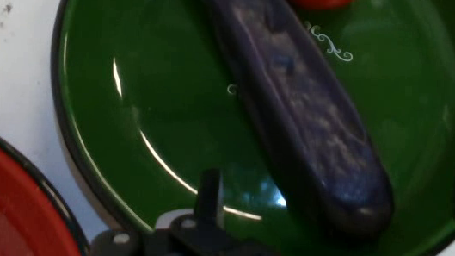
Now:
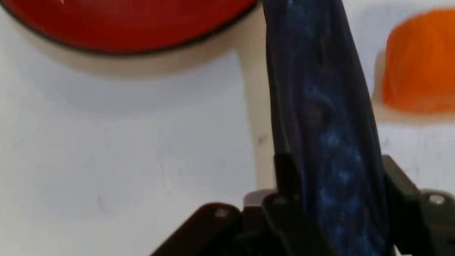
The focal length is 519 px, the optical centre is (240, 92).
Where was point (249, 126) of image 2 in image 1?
out of view
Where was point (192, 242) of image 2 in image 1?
on the gripper
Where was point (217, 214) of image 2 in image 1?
on the gripper
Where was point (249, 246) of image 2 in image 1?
moved
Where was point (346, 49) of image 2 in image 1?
out of view
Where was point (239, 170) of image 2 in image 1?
out of view
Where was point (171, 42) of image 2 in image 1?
out of view
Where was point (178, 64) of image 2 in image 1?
out of view
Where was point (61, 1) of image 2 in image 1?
out of view
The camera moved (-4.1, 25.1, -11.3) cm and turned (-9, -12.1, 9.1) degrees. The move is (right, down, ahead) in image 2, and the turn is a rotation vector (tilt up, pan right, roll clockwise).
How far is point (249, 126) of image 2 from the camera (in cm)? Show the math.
Same point in image 1: out of view, so can't triangulate
Depth by eye ≈ 33.2 cm
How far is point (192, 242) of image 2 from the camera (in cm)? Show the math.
Same point in image 1: it moves with the camera, so can't triangulate
Depth by eye ≈ 11.9 cm
